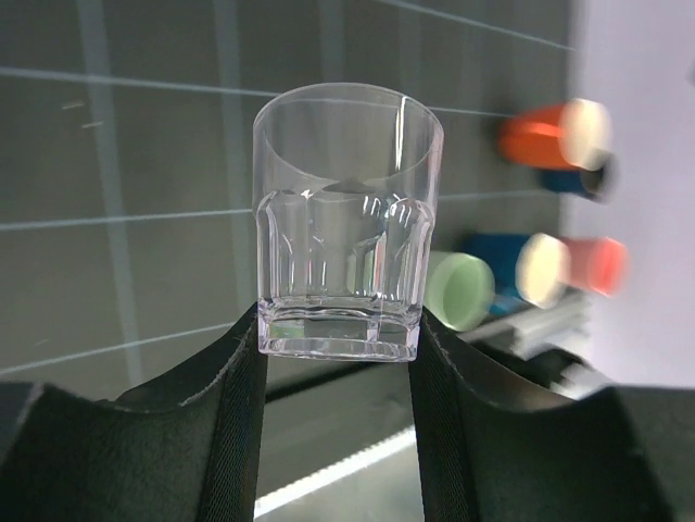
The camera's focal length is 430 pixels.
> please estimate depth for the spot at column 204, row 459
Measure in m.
0.069 m.
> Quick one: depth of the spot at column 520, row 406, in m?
0.065 m.
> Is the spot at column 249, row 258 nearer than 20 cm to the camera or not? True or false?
False.
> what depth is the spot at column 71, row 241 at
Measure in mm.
332 mm.
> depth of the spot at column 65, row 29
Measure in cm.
31.1 cm.
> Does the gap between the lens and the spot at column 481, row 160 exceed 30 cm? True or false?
True.
